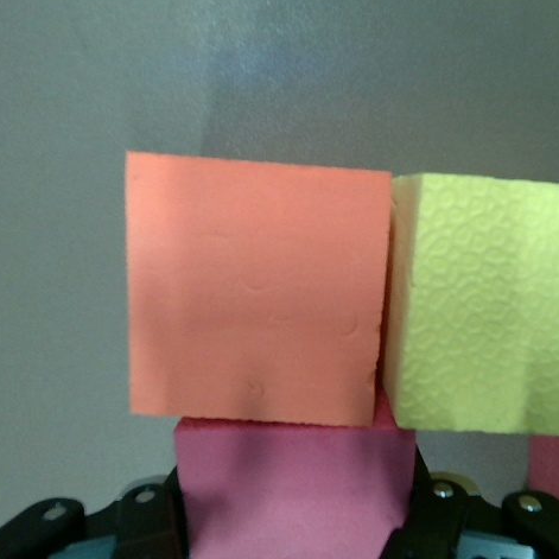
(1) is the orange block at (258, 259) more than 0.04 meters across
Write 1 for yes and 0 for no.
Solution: 1
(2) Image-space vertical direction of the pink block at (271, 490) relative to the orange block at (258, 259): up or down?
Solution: down
